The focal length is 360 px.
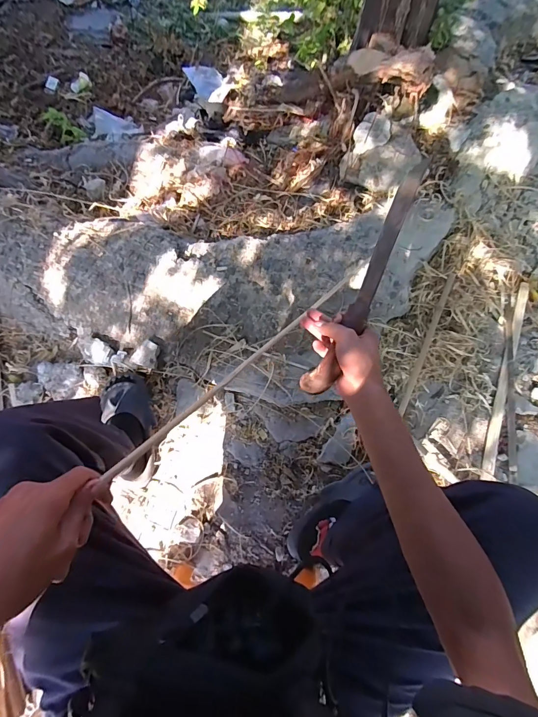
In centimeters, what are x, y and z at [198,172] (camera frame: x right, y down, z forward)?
(-26.2, -69.2, 134.2)

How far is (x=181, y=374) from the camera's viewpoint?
980 mm

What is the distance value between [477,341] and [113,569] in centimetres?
99.9

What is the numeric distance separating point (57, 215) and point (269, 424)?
923 millimetres

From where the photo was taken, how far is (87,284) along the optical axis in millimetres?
1013

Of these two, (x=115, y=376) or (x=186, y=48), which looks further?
(x=186, y=48)

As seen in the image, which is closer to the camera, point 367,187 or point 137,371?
point 137,371

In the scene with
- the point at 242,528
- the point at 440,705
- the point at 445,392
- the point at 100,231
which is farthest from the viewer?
the point at 100,231

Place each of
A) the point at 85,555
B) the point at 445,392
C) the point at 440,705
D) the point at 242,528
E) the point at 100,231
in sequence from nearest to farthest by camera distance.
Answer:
the point at 440,705
the point at 85,555
the point at 242,528
the point at 445,392
the point at 100,231

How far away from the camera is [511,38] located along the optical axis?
1.645 metres

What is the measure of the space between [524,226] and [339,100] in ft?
2.288

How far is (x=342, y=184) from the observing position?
1185mm

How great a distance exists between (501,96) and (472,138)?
6.96 inches

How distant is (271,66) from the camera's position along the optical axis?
7.549 feet

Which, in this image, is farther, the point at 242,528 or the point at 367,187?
the point at 367,187

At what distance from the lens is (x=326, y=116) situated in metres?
1.355

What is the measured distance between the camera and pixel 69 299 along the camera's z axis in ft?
3.364

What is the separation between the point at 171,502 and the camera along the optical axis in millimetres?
894

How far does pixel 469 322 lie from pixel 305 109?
89.3 centimetres

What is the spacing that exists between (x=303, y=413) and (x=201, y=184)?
3.060 ft

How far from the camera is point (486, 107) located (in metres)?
1.130

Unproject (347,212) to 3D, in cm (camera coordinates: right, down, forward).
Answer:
(25.1, -47.0, 115.6)

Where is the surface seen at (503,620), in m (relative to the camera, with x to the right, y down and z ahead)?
(0.217, 0.243, 0.333)
